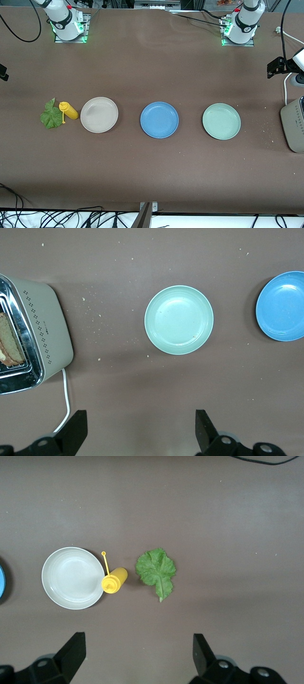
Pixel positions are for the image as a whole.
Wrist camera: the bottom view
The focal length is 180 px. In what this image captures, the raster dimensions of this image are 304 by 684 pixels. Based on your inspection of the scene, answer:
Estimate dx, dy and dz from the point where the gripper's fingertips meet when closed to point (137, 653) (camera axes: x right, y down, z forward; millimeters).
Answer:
(-42, 227, 468)

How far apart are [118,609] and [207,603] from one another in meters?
0.29

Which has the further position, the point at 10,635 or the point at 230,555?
the point at 10,635

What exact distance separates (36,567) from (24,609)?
15.2 centimetres

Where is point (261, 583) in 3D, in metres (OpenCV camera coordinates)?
(0.354, 0.042, 0.593)

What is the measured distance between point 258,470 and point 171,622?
0.54 meters

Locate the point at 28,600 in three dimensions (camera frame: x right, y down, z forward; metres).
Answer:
(-0.411, 0.099, 0.601)

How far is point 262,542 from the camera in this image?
57.2 centimetres

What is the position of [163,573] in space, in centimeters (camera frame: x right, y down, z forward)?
(3.2, 1.0, 56.8)

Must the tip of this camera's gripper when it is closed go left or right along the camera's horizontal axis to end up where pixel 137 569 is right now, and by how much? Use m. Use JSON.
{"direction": "left", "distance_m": 0.040}

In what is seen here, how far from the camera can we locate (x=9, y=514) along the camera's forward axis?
0.56 meters

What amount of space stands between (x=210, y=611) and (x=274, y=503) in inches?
15.33

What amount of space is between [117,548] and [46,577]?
0.787ft

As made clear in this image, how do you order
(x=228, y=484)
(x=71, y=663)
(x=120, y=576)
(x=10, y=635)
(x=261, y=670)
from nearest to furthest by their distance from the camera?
(x=261, y=670) < (x=71, y=663) < (x=120, y=576) < (x=228, y=484) < (x=10, y=635)

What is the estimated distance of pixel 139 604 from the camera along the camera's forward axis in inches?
23.77

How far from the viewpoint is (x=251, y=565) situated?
0.58m

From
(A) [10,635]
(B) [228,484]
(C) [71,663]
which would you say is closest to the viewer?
(C) [71,663]

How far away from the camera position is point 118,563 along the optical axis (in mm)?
582

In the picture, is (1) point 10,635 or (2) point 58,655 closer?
(2) point 58,655

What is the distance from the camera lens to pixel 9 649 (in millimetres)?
628

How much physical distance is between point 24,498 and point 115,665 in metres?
0.61

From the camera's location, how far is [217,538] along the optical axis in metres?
0.57

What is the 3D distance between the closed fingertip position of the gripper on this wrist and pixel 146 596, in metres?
0.44

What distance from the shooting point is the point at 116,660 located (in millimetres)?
636

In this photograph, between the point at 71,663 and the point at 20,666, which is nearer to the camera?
the point at 71,663

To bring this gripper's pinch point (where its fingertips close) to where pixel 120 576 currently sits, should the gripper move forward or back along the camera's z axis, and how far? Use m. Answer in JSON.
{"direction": "forward", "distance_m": 0.325}

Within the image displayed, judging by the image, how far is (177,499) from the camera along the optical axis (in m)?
0.55
